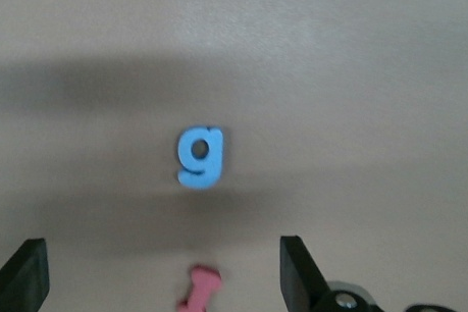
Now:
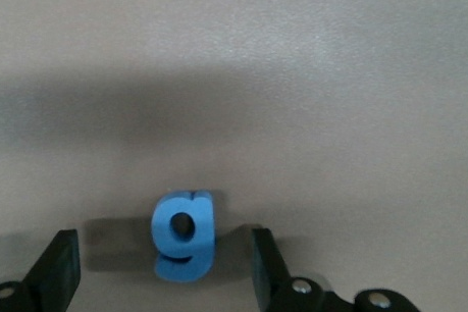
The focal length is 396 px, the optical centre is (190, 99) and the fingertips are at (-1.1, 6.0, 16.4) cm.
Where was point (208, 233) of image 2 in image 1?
[218, 156]
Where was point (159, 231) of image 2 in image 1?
[183, 150]
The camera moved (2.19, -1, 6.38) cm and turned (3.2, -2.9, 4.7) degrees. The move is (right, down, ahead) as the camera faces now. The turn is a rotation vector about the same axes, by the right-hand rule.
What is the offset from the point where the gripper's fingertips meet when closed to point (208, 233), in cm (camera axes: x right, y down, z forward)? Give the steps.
Match in image 1: (218, 156)
Lens distortion: small
Corrected for the turn = (218, 156) rotated by (-3.2, 2.9, -4.7) degrees = (244, 176)
Shift in y = 176 - 233 = -57 px
Pixels from centre = 176 - 99 = 77 px
Depth = (focal length * move down - pixels from centre * move ahead) / shift = (396 * (-1) - 77 * 6.38) / (-57) = (-396 - 491.26) / (-57) = -887.26 / (-57) = 15.6 cm
Right of the camera = (x - centre x) * depth / focal length = (208 - 190) * 15.6 / 396 = 0.7 cm
Down from the camera = (y - centre y) * depth / focal length = (233 - 99) * 15.6 / 396 = 5.3 cm
Offset = (right, down, depth) - fingertips = (0.7, 5.3, 15.6) - (-1.1, 6.0, 16.4) = (1.8, -0.7, -0.8) cm
Between the fingers? yes
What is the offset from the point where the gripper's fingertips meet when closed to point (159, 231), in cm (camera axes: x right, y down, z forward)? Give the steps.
Match in image 1: (183, 150)
Lens distortion: small
Corrected for the turn = (183, 150) rotated by (-3.2, 2.9, -4.7) degrees = (208, 172)
Shift in y = 172 - 231 = -59 px
Pixels from centre = 172 - 99 = 73 px
Depth = (focal length * move down - pixels from centre * move ahead) / shift = (396 * (-1) - 73 * 6.38) / (-59) = (-396 - 465.74) / (-59) = -861.74 / (-59) = 14.6 cm
Right of the camera = (x - centre x) * depth / focal length = (159 - 190) * 14.6 / 396 = -1.1 cm
Down from the camera = (y - centre y) * depth / focal length = (231 - 99) * 14.6 / 396 = 4.9 cm
Offset = (right, down, depth) - fingertips = (-1.1, 4.9, 14.6) - (-1.1, 6.0, 16.4) = (0.0, -1.1, -1.8) cm
Between the fingers? maybe
